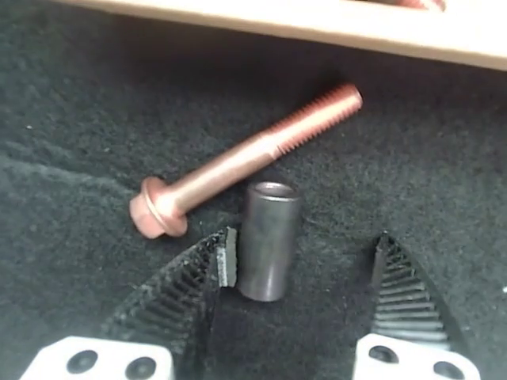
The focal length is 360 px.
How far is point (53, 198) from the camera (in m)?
0.145
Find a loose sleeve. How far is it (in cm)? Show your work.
Pixel: (268, 241)
Edges: (257, 300), (276, 182)
Size in the image = √((276 - 257)² + (300 - 182)²) = 120 px
Real size ≈ 4.3 cm
Distance from the camera = focal length × real size / size in the image = 360 × 4.3 / 120 = 12.9 cm
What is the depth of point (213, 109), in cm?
12.9
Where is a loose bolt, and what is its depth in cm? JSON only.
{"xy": [238, 166], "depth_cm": 12.4}
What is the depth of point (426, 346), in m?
0.077
